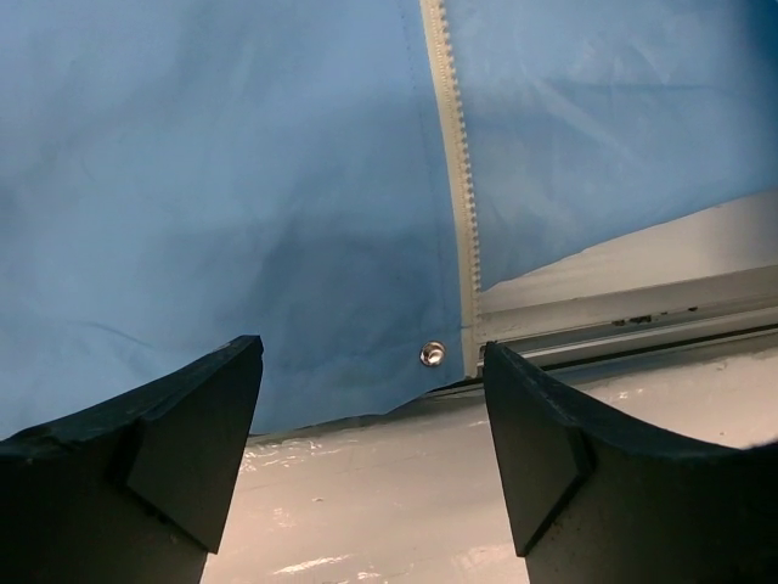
> If I wanted my jaws lined up with the metal snap at (432, 353), how far would I slide sideways (inches)? Reply in plain English.
Something like 0.9 in right.
> Forward gap along the gripper's axis between gripper tips and the metal snap at (432, 353) (inches)? Reply in plain English.
Approx. 0.9 in.
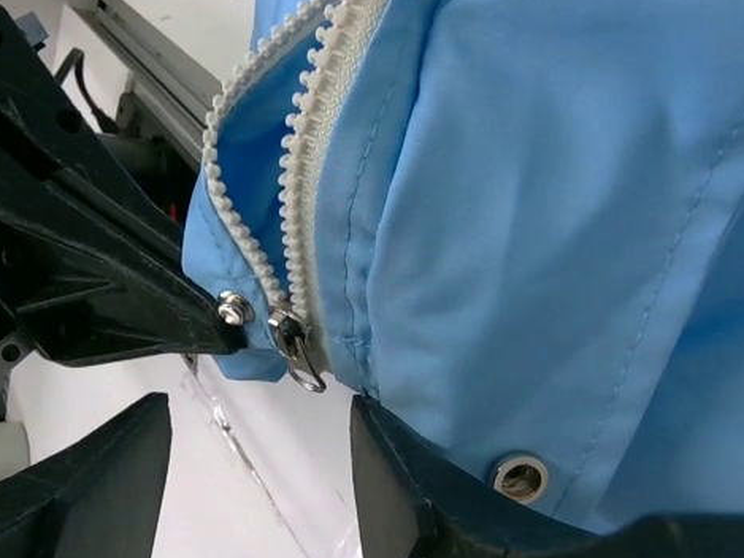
> If I wanted my jaws lined up with the round snap, how far would I slide sideways (inches)? Reply in plain English.
Something like 2.3 in right.
